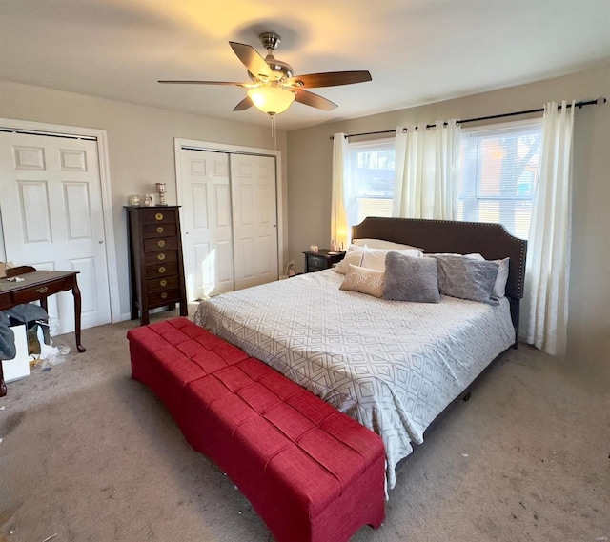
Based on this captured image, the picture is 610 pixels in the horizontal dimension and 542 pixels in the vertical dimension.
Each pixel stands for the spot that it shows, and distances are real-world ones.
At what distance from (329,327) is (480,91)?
2745mm

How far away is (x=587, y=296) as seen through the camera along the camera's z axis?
309cm

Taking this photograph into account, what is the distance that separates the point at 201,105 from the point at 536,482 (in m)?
4.18

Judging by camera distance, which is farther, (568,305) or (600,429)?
(568,305)

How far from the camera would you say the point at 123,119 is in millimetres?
3863

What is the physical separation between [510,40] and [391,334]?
2.02 m

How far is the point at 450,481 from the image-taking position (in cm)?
186

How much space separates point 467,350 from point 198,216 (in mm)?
3510

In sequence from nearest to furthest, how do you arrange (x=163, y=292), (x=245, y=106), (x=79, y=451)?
(x=79, y=451) → (x=245, y=106) → (x=163, y=292)

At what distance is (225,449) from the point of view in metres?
1.72

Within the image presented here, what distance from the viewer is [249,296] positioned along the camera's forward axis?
119 inches

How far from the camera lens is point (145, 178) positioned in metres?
4.12

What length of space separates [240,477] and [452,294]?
7.02 ft

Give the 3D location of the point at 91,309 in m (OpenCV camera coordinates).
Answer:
(-2.28, 0.41, 3.94)

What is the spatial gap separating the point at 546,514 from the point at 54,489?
231cm

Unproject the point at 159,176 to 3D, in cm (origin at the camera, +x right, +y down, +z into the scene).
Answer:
(-166, -108, 422)

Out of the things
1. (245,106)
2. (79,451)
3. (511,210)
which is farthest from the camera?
(511,210)

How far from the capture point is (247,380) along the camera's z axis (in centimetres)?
201

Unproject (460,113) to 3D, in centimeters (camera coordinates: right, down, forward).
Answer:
(153, -155, 364)

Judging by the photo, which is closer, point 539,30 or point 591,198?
point 539,30

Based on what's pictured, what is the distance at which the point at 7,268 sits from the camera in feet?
10.3

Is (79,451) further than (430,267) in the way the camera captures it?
No

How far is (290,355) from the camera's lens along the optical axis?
2.08m
